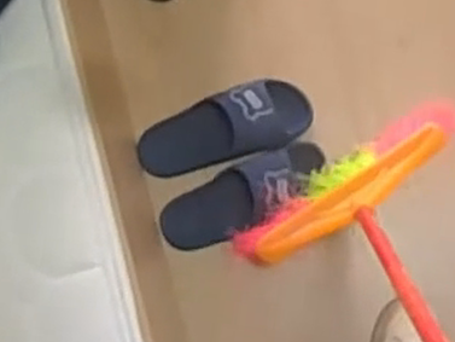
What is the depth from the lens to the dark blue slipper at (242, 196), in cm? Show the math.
Edges: (165, 241), (319, 148)
Physical span parallel to the image plane ≈ 29.0 cm
Span in the image = √((319 - 165)² + (241 - 148)²) = 180 px
Focal length ≈ 870 px
Distance = focal length · physical span / span in the image = 870 · 29.0 / 180 = 140.2 cm
